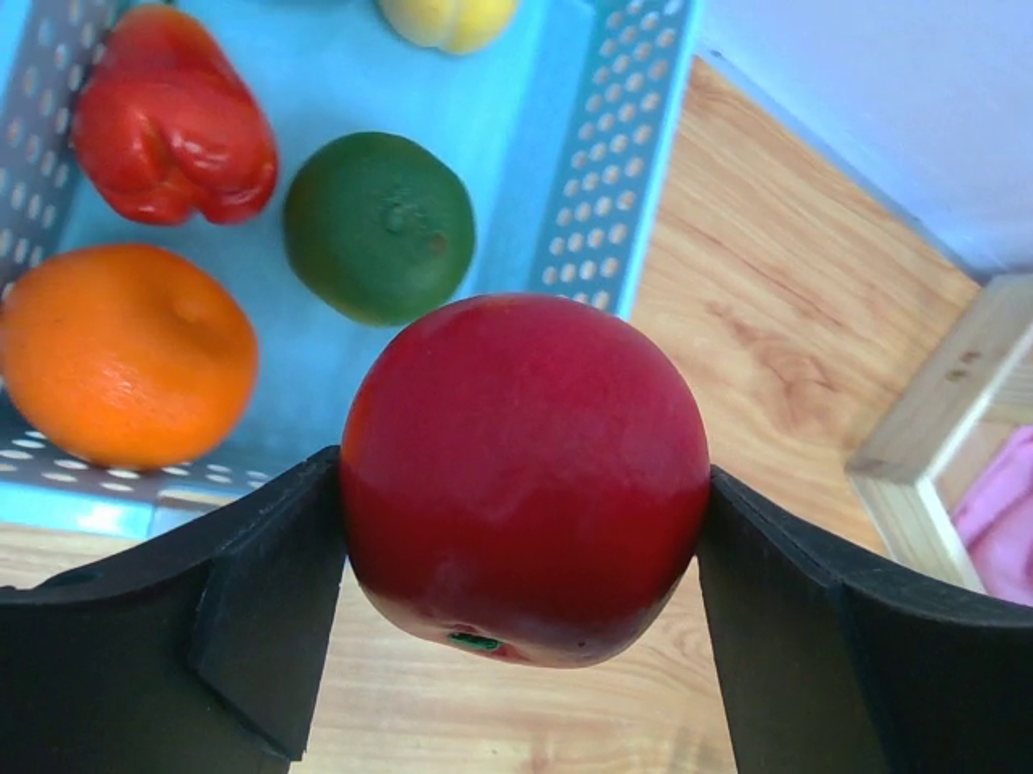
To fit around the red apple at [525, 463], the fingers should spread 70 millimeters.
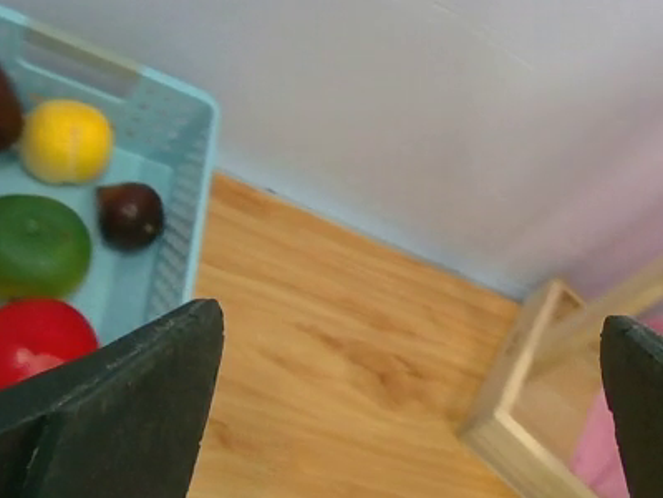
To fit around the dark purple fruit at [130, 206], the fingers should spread 44 millimeters.
